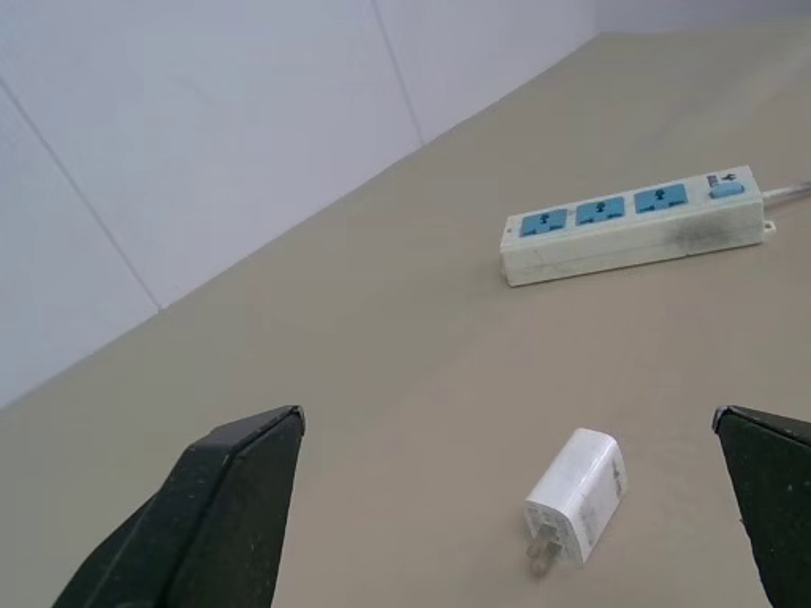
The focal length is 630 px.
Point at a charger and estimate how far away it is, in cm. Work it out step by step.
Location: (575, 499)
Edges: (533, 569), (610, 436)
Size in pixels = √((610 − 533)² + (569 − 436)²) = 154 px
Actual size ≈ 6.5 cm
Depth = focal length × actual size ÷ size in pixels = 630 × 6.5 ÷ 154 = 26.6 cm
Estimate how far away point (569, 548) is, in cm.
25.4
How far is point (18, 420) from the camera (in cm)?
55.4
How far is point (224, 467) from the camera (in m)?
0.074
